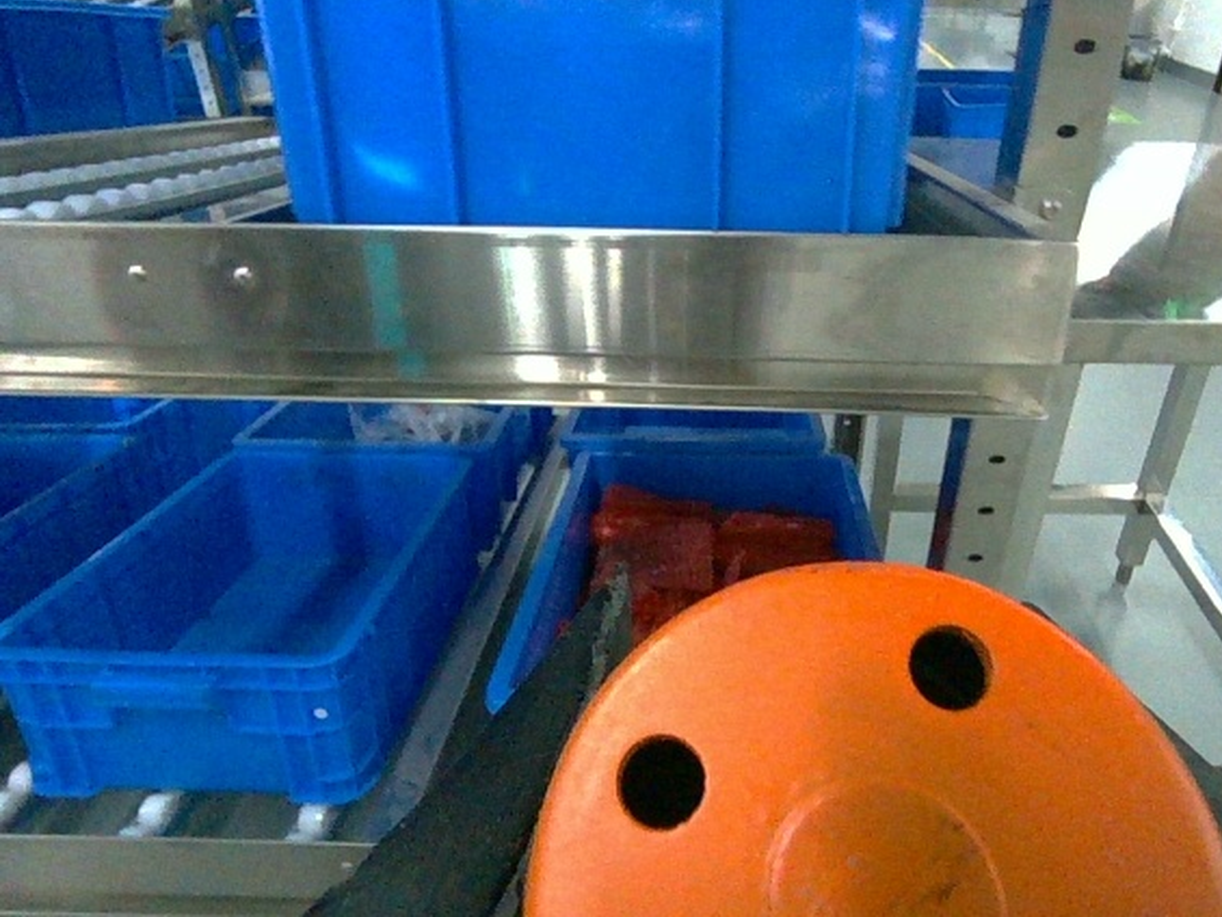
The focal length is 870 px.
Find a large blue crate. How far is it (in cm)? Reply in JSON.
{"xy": [675, 52], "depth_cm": 41.1}
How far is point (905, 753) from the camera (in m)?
0.069
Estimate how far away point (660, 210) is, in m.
0.445
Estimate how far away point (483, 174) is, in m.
0.439
